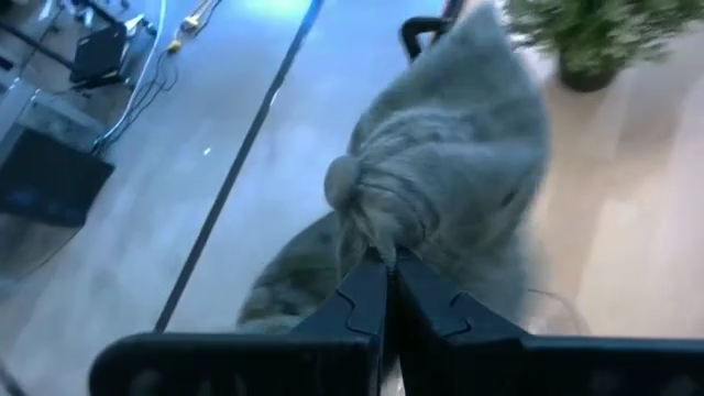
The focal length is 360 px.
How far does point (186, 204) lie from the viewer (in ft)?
6.369

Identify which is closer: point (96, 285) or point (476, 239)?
point (476, 239)

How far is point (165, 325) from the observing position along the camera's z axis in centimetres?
169.1

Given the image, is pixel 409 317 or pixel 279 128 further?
pixel 279 128

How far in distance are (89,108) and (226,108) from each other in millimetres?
1445

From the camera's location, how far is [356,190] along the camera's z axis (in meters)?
0.114

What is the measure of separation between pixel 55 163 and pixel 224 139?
3.555 feet

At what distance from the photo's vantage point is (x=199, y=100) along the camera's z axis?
7.372ft

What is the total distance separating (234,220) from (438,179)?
1759mm

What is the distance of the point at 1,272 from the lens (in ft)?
8.036

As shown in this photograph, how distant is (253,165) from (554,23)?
1.669 meters

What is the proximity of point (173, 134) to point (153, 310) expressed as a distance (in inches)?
42.63

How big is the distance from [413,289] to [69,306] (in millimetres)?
2629

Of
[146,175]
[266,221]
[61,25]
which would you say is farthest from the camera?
[61,25]

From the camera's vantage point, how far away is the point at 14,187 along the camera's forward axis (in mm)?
1987

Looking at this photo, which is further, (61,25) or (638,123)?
(61,25)

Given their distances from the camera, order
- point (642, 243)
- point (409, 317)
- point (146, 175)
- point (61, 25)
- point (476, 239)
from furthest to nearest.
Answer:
point (61, 25)
point (146, 175)
point (642, 243)
point (476, 239)
point (409, 317)

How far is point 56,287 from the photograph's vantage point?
2146 mm

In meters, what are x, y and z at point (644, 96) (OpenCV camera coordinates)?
(0.331, -0.120, 0.403)

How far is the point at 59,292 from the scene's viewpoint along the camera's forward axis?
83.37 inches

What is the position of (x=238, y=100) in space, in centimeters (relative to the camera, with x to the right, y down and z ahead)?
(-68.8, -59.3, 208.7)

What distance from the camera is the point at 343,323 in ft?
0.201

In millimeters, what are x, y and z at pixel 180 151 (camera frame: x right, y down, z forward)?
(-1048, -302, 2133)
